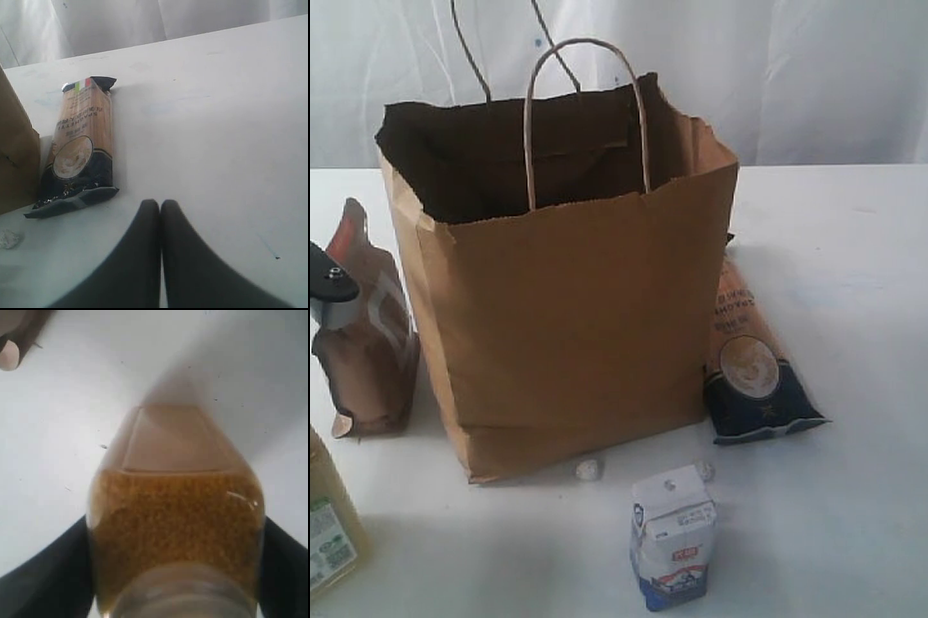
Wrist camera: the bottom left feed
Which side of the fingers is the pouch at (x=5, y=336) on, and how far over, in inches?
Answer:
3.4 left
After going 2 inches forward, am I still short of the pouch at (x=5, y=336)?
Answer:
Yep
